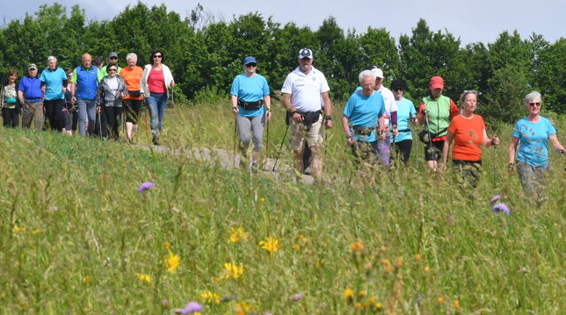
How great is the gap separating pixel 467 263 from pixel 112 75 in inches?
842

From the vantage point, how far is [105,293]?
528cm

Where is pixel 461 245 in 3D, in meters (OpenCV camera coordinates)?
(0.93, 0.46, 8.49)

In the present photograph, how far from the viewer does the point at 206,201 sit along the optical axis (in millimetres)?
7266

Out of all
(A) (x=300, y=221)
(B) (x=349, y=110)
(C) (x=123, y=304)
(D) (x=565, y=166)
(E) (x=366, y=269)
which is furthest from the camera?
(B) (x=349, y=110)

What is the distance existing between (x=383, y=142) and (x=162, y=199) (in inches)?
378

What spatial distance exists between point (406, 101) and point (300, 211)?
1234cm

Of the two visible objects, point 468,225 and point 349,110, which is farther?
point 349,110

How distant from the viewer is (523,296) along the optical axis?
644 centimetres

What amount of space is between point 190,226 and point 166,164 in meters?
8.94

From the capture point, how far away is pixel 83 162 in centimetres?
1688

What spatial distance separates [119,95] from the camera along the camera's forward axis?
28.3 m

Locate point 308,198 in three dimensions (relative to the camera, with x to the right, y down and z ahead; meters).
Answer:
(0.14, 0.23, 8.92)

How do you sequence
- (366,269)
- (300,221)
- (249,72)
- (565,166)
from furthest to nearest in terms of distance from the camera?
(249,72) > (565,166) > (300,221) > (366,269)

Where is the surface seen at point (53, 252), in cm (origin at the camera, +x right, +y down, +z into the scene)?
(-93, 39, 662)

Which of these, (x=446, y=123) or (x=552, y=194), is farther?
(x=446, y=123)

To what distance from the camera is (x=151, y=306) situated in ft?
18.7

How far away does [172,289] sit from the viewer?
6.14m

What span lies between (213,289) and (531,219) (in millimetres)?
2478

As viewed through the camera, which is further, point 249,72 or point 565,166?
point 249,72

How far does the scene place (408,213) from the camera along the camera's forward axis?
9.09m

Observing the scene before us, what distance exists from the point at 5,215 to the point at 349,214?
1.94m

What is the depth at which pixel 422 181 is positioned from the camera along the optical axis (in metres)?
9.46
